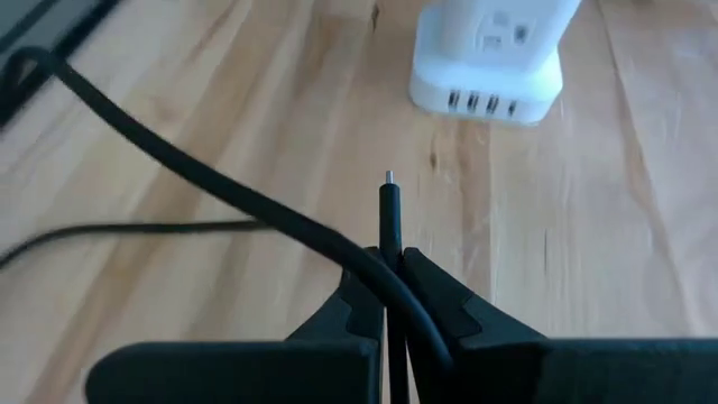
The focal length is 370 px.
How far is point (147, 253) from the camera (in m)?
0.171
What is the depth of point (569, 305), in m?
0.161
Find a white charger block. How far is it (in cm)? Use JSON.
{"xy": [491, 49], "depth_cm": 19.3}
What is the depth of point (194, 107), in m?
0.218
